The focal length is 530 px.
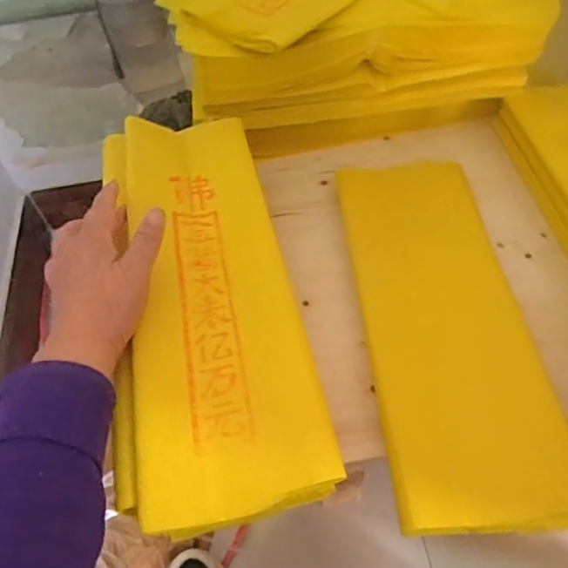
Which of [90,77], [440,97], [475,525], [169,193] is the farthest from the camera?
[90,77]

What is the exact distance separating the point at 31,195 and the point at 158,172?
0.71 metres

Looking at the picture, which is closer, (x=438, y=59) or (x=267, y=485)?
(x=267, y=485)

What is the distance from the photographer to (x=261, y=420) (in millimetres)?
349

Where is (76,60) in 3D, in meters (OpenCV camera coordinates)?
(-0.346, -0.372, 0.883)

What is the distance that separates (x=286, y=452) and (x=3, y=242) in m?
0.81

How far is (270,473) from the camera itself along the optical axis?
1.083 ft

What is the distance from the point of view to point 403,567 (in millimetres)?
738

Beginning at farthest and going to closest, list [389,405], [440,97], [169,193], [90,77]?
[90,77], [440,97], [169,193], [389,405]

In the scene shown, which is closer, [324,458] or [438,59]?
[324,458]

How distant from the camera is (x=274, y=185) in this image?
2.015 feet

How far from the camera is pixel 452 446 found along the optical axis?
0.40 m

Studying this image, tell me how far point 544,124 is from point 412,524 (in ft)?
1.35

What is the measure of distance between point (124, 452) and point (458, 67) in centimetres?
50.8

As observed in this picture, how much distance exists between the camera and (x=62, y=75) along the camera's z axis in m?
0.89

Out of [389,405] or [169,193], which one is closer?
[389,405]

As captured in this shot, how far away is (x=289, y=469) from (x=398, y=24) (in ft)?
1.39

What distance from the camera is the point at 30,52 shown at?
2.798ft

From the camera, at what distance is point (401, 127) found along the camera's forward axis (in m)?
0.65

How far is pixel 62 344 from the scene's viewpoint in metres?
0.33

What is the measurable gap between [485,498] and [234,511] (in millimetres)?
181

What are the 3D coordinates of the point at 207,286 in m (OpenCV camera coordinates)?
(-0.060, 0.002, 0.417)

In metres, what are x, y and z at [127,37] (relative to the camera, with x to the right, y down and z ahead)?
(-0.194, -0.306, 0.658)
